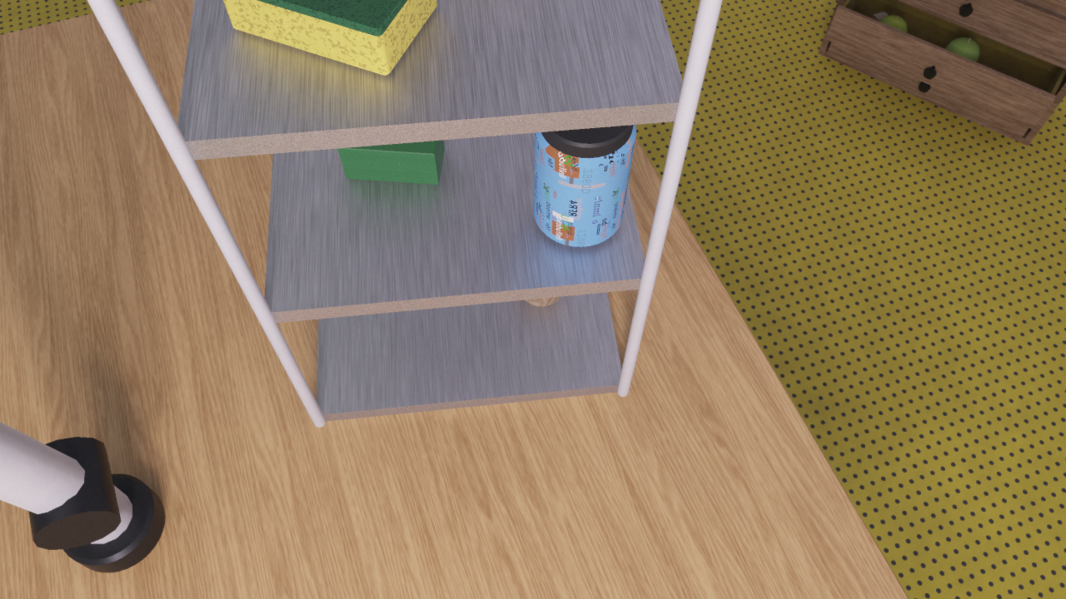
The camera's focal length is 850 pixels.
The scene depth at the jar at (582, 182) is 62.6 cm.
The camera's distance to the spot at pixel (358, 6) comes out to 50.7 cm.
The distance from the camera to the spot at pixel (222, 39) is 54.5 cm.
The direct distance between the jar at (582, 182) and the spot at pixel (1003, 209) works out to 166.1 cm.
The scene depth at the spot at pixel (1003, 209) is 192.8 cm.
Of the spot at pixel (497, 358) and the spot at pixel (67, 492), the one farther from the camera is the spot at pixel (497, 358).
